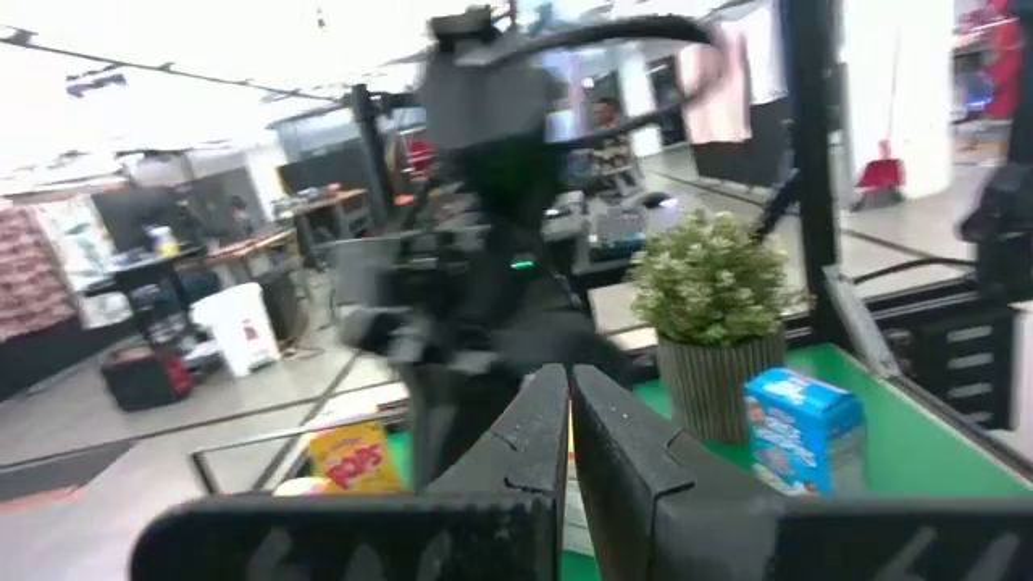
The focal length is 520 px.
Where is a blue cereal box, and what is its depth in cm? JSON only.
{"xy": [804, 417], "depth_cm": 37.4}
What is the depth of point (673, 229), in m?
0.540
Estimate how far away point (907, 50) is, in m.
3.415
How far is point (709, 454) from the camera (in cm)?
6.8
